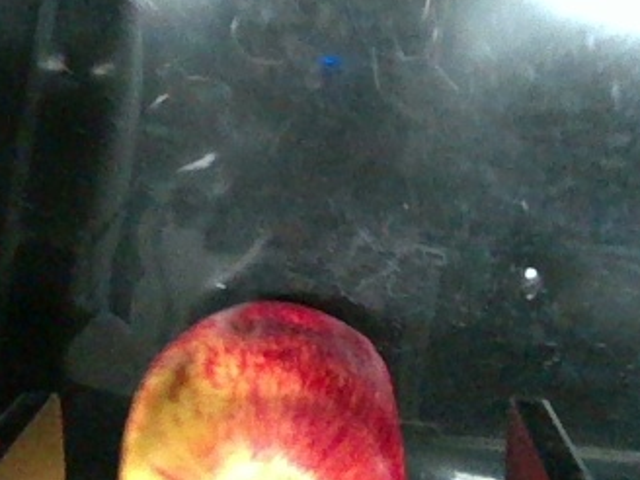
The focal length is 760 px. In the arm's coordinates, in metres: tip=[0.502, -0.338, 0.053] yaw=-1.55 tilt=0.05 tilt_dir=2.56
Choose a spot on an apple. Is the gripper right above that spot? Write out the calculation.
Apple: at (266, 455)
Going straight down, the gripper lands at: (284, 440)
Gap right in the picture ≈ -0.003 m
Gap up in the picture ≈ 0.001 m
Picture right, in the arm's axes = (cos(yaw), sin(yaw)) = (cos(-1.55), sin(-1.55)) = (0.021, -1.000)
Picture up, in the arm's axes = (-sin(yaw), cos(yaw)) = (1.000, 0.021)
Move = gap right * picture right + gap up * picture up = -0.003 * (0.021, -1.000) + 0.001 * (1.000, 0.021) = (0.001, 0.003) m
Target = tip + move = (0.502, -0.338) + (0.001, 0.003) = (0.503, -0.335) m
Length of the move = sqrt(0.001^2 + 0.003^2) = 0.003 m
Lined up (within 0.02 m)? 0.003 < 0.02, so yes
